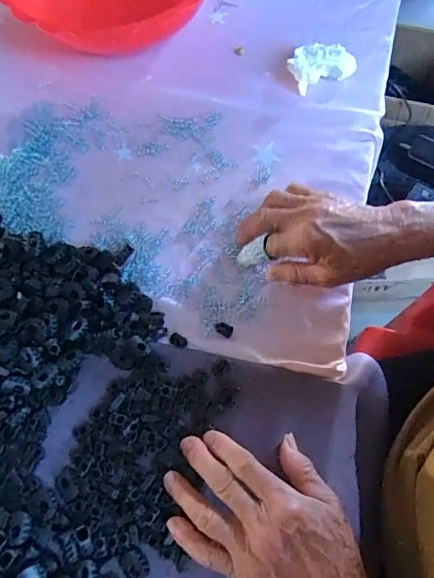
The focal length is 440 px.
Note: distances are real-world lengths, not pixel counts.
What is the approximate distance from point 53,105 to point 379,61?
1.226 feet

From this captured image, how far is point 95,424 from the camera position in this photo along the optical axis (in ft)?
1.213

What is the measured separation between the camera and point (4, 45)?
56.9cm

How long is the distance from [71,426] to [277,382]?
0.169 meters

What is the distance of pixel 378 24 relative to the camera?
51.0 centimetres

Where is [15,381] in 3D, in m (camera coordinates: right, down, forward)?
(-0.159, 0.073, 0.374)

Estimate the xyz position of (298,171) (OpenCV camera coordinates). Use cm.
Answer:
(8.5, -12.1, 44.6)

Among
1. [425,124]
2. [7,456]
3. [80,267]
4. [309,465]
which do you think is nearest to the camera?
[309,465]

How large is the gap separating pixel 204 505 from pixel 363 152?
0.361m

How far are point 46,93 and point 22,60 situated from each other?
3.00 inches

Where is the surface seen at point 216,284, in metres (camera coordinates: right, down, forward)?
(0.000, -0.004, 0.410)

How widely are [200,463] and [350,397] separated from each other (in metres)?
0.133

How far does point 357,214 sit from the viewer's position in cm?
34.6

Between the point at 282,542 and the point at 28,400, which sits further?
the point at 28,400

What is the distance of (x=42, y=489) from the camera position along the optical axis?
1.164 feet

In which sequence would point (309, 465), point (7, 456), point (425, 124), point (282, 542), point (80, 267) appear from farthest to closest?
1. point (425, 124)
2. point (80, 267)
3. point (7, 456)
4. point (309, 465)
5. point (282, 542)

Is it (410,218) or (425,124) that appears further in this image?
(425,124)

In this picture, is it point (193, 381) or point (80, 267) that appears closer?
point (193, 381)

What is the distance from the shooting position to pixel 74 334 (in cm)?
38.5

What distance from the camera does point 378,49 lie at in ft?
1.617

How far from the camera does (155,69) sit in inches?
20.38

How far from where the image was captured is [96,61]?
0.525 m

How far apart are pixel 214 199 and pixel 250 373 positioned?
17.8 centimetres
